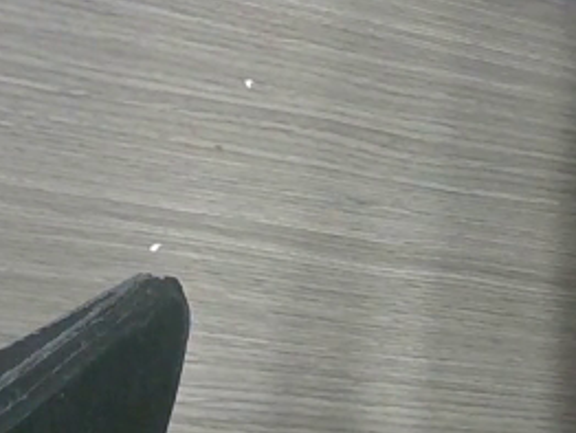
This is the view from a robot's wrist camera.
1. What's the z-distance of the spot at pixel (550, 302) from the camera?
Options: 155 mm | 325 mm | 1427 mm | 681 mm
325 mm
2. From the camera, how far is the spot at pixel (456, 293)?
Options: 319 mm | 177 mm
319 mm
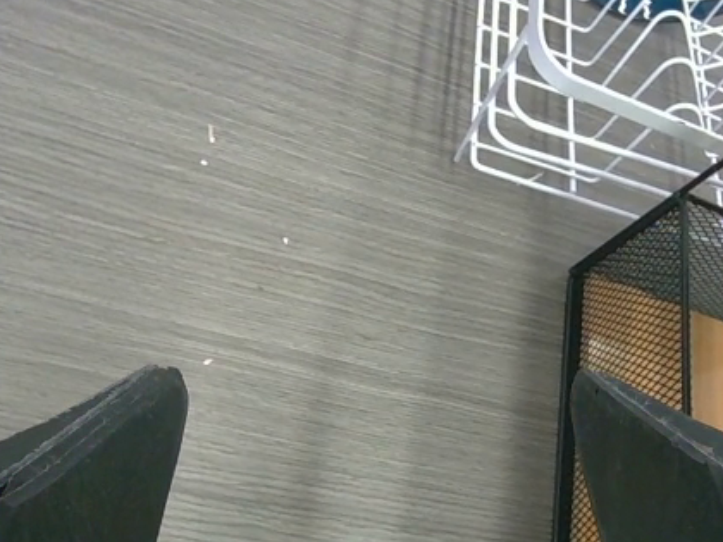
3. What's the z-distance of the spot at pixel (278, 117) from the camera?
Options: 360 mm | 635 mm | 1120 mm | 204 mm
360 mm
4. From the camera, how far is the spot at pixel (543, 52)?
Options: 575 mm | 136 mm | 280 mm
280 mm
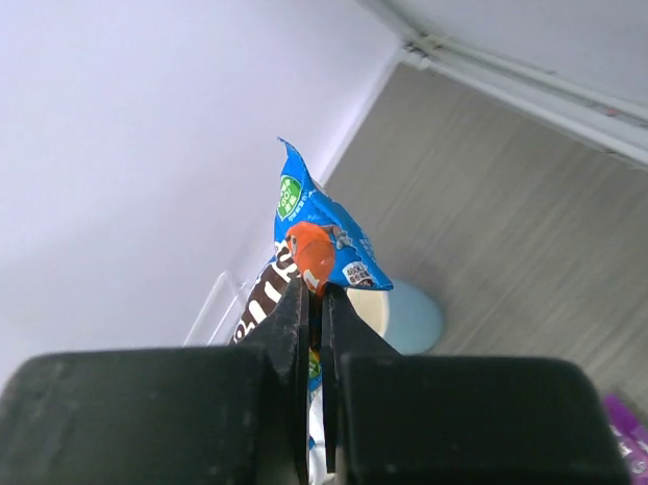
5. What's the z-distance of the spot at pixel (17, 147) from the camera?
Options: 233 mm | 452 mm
452 mm
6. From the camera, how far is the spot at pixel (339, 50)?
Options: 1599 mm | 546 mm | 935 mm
546 mm
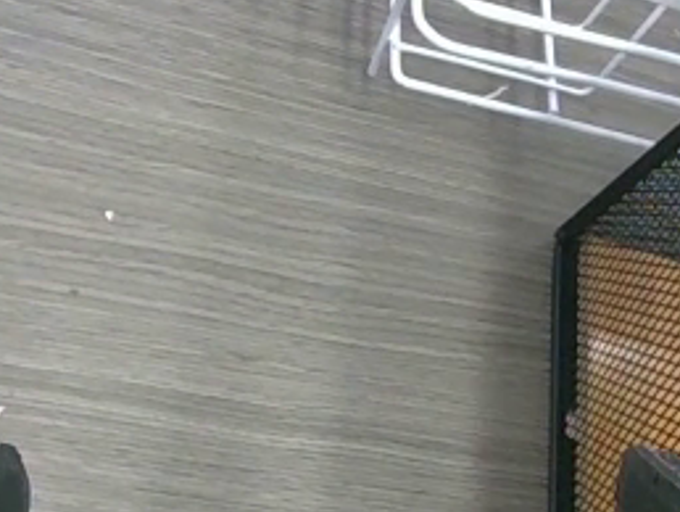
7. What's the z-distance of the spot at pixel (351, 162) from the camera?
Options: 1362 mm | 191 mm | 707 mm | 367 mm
367 mm
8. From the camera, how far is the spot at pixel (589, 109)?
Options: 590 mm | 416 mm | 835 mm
416 mm
